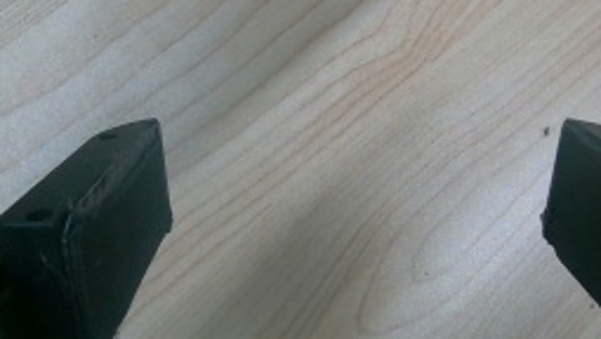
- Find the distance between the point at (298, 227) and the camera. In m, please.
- 0.147 metres
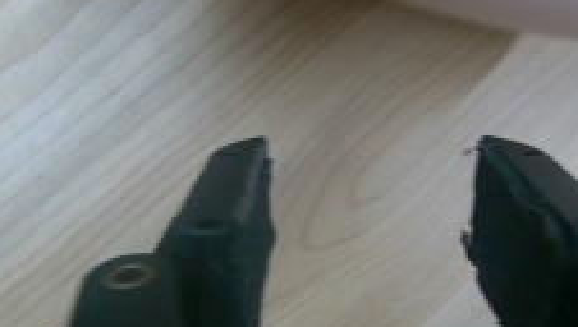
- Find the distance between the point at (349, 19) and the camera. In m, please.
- 0.191 metres
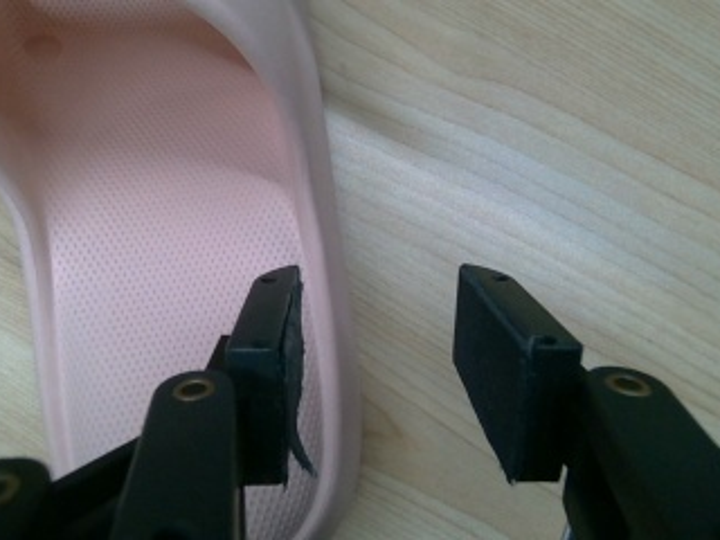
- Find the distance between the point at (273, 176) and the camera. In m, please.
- 0.142 metres
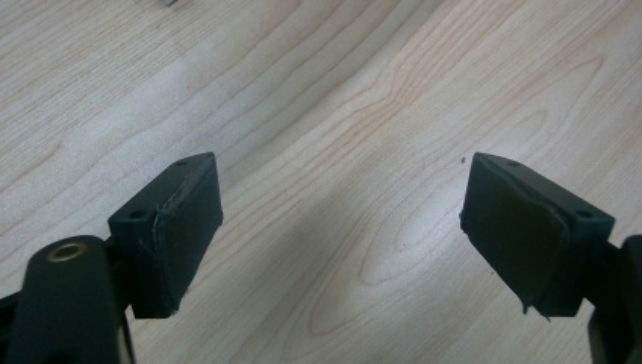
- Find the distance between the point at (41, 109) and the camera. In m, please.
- 0.138 metres
